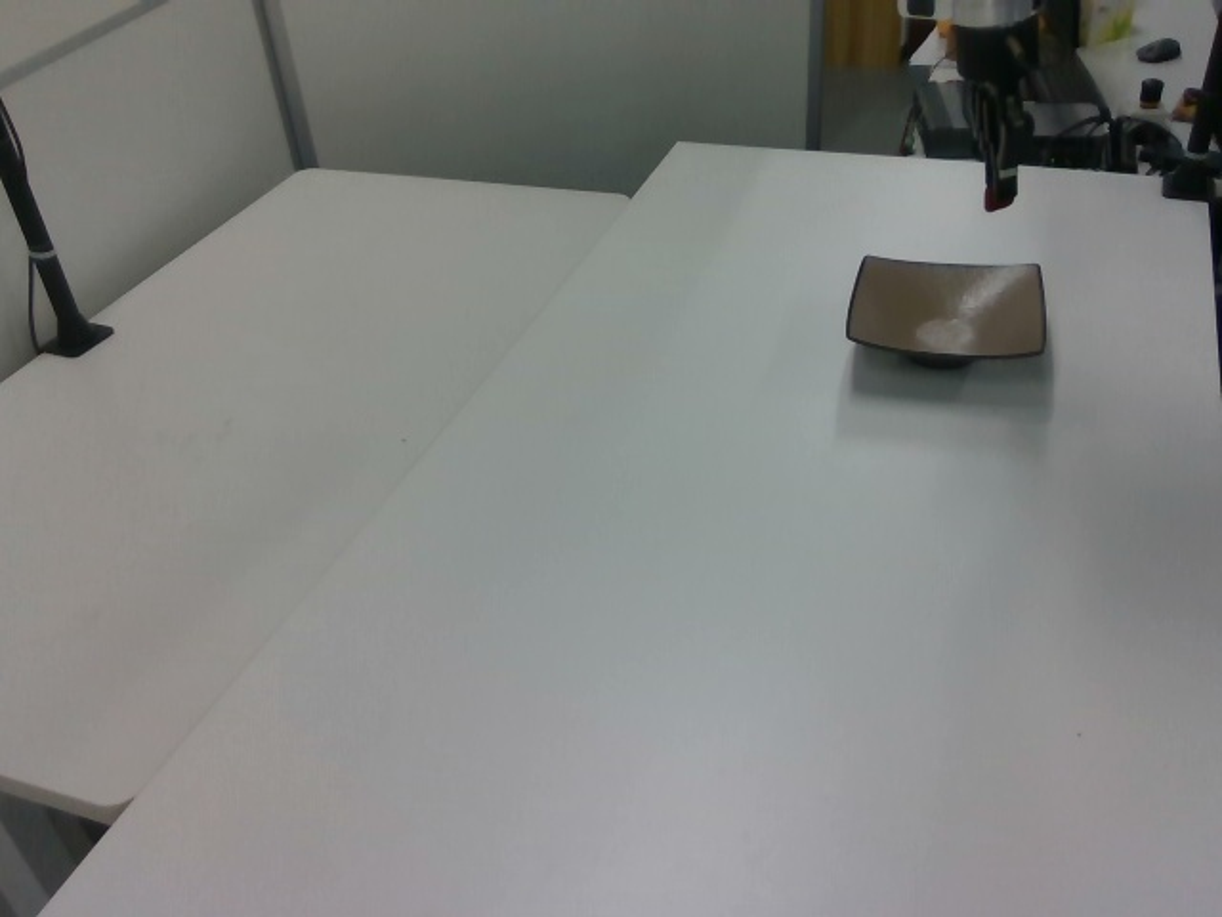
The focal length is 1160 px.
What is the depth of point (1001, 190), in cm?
116.7
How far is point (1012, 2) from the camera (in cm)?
104.1
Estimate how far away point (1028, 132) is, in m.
1.09
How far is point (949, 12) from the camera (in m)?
1.07
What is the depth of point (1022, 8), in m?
1.05
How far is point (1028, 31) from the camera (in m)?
1.07
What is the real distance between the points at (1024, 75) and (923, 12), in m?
0.11
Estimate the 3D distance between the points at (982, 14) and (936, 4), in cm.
5.1
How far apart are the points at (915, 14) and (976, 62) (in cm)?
7.7
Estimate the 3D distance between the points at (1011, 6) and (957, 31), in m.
0.07
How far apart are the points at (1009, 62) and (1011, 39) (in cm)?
2.0
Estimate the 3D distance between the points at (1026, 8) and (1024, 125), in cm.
10.2
